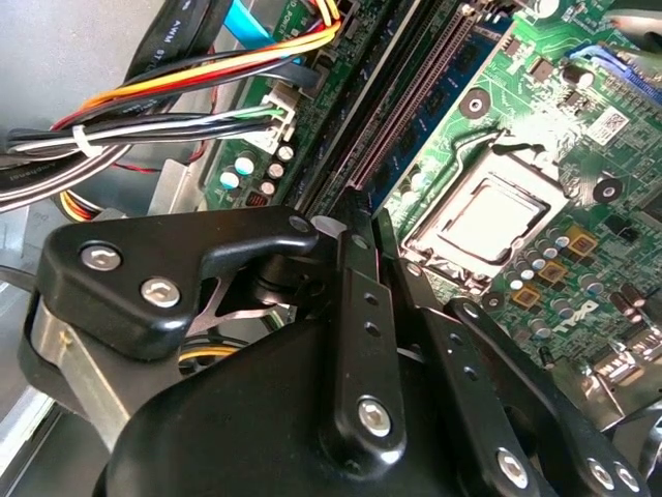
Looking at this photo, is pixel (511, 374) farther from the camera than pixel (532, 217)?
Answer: No
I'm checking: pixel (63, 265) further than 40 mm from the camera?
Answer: Yes
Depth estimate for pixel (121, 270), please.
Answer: About 73 mm
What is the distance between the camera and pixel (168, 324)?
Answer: About 69 mm
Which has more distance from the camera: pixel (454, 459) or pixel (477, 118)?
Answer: Pixel (477, 118)
